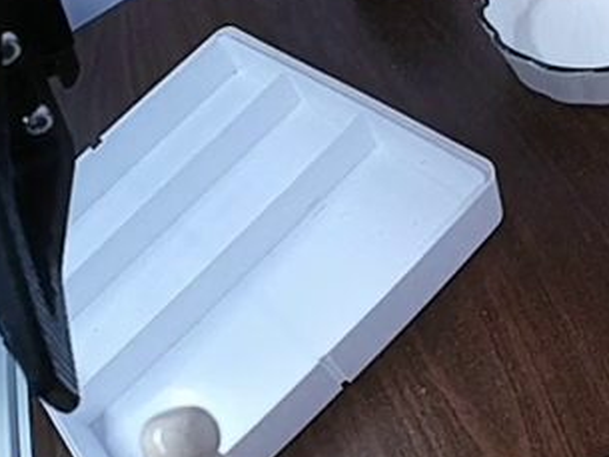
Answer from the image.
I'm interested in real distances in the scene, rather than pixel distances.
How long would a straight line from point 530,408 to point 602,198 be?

roughly 12.8cm

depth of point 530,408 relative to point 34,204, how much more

roughly 19.1cm

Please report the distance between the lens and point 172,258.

roughly 44.8cm

